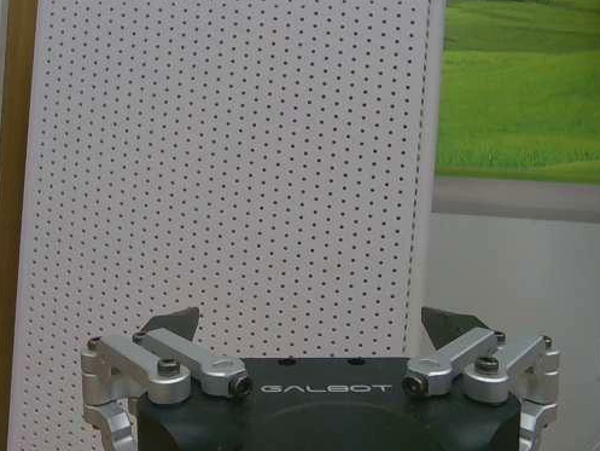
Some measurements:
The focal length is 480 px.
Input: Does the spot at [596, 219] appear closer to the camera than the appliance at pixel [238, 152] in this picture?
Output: no
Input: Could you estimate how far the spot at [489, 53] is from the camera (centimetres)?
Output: Somewhere near 106.5 centimetres.
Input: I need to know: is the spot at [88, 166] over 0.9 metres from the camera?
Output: no
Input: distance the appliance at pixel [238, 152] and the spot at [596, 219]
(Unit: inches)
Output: I'd say 34.0 inches.
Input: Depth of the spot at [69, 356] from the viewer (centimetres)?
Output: That's 62.7 centimetres.
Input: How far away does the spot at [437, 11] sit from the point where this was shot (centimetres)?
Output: Close to 57.8 centimetres.
